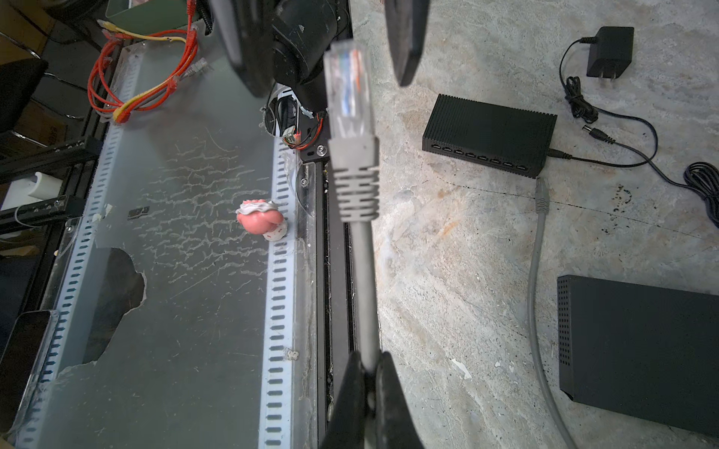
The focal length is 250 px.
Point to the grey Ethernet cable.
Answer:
(365, 271)

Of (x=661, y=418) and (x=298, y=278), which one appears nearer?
(x=661, y=418)

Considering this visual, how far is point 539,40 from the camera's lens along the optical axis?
1.164 feet

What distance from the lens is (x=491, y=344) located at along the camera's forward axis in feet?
0.86

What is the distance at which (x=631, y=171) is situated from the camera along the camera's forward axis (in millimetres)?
281

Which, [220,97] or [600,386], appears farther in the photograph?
[220,97]

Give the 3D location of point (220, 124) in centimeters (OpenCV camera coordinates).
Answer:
(-26.0, -15.6, 43.9)

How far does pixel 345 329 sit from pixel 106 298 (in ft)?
1.25

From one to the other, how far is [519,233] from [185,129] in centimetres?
55.6

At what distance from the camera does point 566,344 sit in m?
0.23

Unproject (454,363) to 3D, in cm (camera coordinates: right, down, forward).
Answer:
(8.7, 14.0, 26.4)

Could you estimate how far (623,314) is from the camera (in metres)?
0.23

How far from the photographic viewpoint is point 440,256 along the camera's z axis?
298mm

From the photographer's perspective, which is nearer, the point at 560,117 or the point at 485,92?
the point at 560,117

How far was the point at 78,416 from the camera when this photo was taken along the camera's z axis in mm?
337

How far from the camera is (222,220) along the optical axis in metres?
0.38

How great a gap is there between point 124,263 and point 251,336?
0.859 feet

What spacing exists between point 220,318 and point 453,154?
0.36 metres
